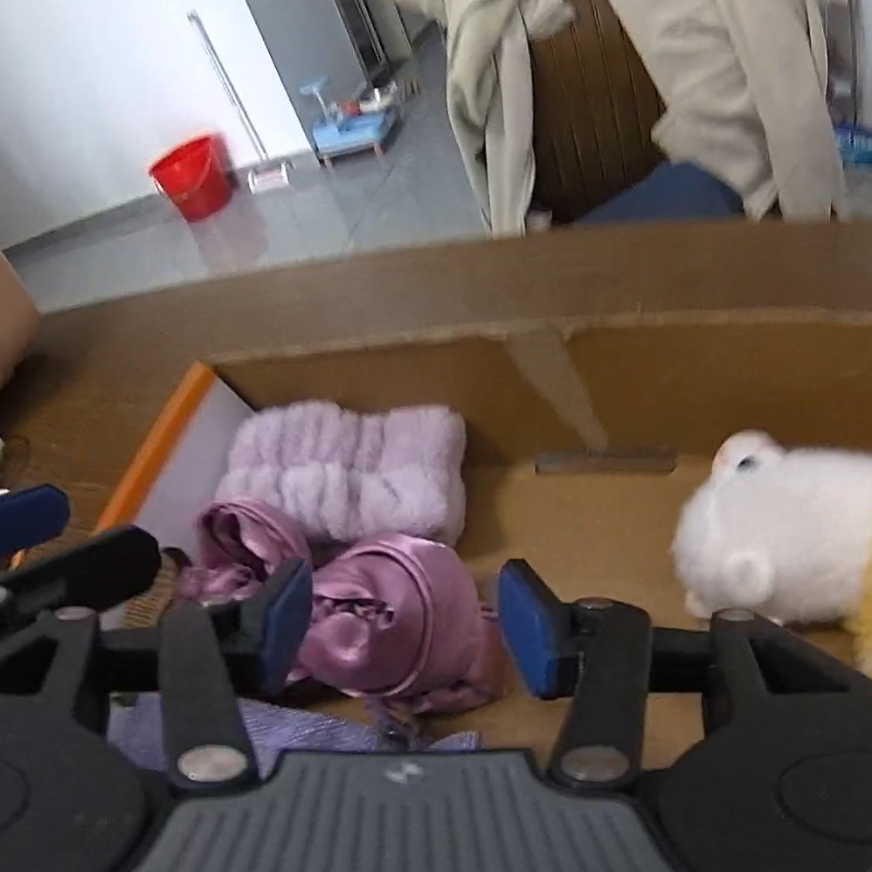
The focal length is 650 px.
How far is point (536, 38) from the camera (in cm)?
71.4
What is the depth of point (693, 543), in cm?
18.2
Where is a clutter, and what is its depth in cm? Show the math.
Pixel: (353, 477)
Edge pixels: (226, 472), (460, 473)
Span in pixels = √((460 - 226)² + (473 - 472)²) = 234 px
Physical span ≈ 9.3 cm
Depth = focal length × physical span / span in pixels = 650 × 9.3 / 234 = 25.8 cm
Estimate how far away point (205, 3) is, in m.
2.08
